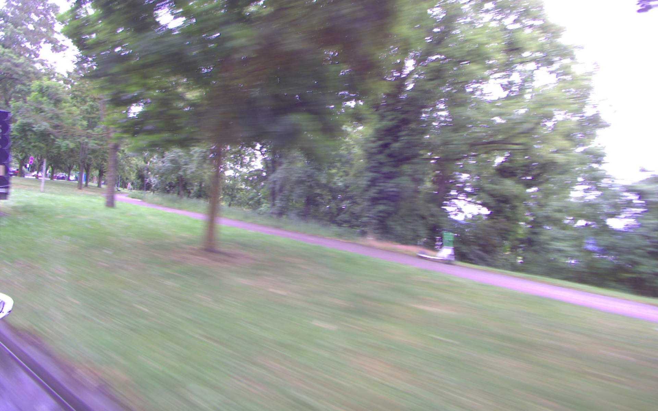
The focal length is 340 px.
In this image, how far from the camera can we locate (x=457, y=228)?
17731mm

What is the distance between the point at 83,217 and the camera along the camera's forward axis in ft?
34.5

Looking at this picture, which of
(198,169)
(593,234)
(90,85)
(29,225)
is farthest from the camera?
(198,169)

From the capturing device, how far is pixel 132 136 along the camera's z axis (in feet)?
24.1

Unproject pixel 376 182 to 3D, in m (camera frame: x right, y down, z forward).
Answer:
(2.00, -1.35, 14.67)

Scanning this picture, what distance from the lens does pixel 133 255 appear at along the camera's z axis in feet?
20.5

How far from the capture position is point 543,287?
9303mm

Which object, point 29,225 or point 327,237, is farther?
point 327,237

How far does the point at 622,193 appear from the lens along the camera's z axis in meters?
14.3

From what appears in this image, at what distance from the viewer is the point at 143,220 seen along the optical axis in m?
11.5

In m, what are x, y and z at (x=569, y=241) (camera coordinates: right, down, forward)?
(9.46, 1.02, 13.38)

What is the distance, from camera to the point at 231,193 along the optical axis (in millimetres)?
49077

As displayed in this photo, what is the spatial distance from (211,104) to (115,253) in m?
3.37

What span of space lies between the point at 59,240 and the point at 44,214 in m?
4.49

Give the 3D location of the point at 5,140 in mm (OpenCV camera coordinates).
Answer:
(-8569, -1889, 8924)

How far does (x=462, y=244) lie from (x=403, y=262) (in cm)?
849

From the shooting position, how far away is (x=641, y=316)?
7.12 m

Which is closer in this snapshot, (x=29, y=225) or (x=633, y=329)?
(x=633, y=329)

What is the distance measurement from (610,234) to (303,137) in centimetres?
1480

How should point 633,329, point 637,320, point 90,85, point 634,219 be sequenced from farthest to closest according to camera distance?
point 634,219, point 637,320, point 633,329, point 90,85

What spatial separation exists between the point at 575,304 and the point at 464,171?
41.2 ft

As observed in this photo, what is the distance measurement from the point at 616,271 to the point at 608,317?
11486 millimetres
